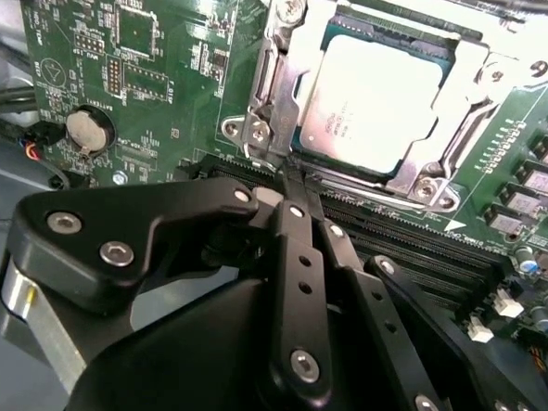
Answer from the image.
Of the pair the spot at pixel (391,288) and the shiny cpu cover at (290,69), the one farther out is the shiny cpu cover at (290,69).
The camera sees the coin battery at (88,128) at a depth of 6.5 in.
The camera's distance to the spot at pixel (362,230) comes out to 6.6 in.
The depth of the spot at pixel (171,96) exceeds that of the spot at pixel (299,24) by 1.2 in.
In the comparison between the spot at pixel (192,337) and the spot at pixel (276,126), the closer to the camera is the spot at pixel (192,337).
